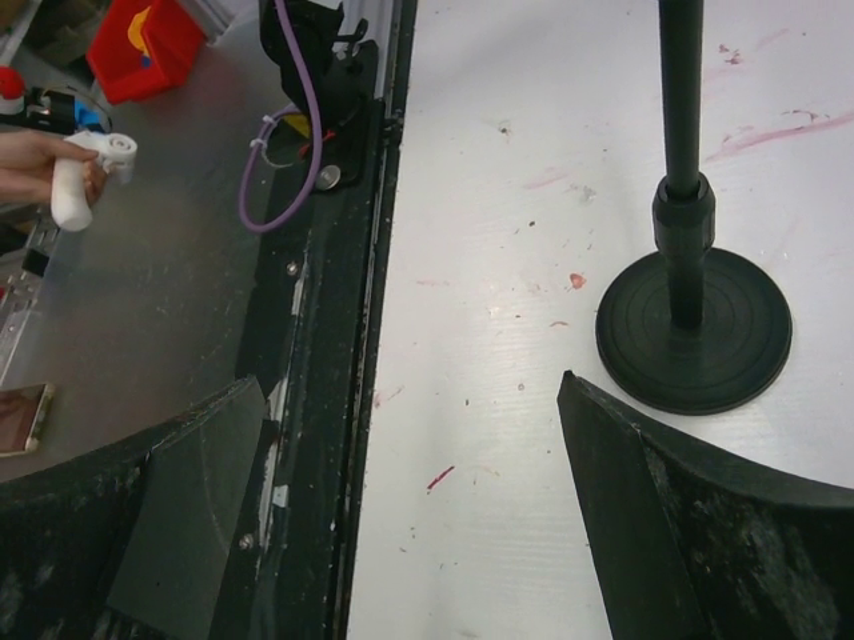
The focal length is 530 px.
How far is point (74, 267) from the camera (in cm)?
67.4
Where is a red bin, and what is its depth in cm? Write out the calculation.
Position in the image: (128, 74)
Edges: (88, 52), (198, 52)
Apparent span = 198 − 88 = 110 px
Physical span ≈ 15.2 cm
Depth = focal length × physical span ÷ apparent span = 530 × 15.2 ÷ 110 = 73.2 cm
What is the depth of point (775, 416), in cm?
29.1
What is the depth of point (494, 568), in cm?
32.1
